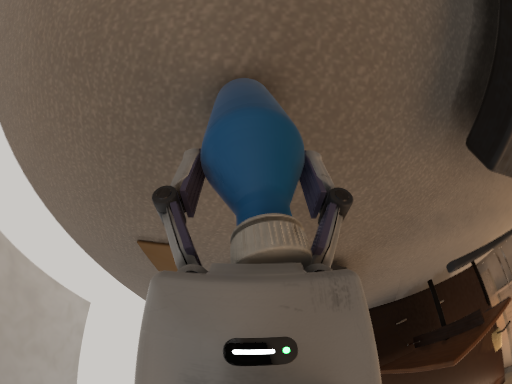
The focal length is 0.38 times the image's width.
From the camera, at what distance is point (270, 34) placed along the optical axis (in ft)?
0.610

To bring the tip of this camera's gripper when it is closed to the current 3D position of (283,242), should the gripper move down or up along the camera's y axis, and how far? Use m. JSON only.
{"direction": "down", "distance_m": 0.032}

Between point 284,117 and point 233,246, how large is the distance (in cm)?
8.1

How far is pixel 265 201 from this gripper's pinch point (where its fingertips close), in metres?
0.058

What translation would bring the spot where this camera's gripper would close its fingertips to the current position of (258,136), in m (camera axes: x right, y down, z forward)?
(0.004, -0.013, -0.038)

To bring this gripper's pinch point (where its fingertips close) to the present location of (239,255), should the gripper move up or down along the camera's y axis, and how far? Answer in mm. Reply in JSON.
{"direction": "down", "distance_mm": 38}

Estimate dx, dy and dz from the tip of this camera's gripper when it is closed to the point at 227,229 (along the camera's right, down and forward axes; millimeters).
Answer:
(-65, 104, 315)

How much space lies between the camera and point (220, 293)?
0.164 ft

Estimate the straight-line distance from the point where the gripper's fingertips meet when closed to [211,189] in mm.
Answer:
241

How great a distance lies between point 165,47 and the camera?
0.613 feet

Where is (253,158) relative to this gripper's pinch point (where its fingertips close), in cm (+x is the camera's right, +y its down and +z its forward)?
(0.1, 0.0, -4.3)

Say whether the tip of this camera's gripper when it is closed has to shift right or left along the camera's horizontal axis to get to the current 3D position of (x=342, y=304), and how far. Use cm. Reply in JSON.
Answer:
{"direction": "right", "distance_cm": 2.8}

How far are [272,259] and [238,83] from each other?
0.584 feet

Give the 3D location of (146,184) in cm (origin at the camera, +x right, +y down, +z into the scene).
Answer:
(-21.9, -1.5, 34.8)

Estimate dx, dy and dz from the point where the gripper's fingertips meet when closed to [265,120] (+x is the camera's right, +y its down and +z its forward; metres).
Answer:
(0.008, -0.024, -0.033)

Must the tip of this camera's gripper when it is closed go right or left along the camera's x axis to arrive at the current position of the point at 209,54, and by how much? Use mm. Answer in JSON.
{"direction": "left", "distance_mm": 57}

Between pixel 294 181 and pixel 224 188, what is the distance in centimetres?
3.7

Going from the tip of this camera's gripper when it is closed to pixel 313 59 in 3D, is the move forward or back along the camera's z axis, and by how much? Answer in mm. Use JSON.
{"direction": "forward", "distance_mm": 72}

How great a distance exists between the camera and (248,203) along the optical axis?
83 millimetres

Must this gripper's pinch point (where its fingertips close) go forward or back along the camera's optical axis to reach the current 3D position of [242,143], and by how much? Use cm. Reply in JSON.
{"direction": "back", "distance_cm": 3.9}
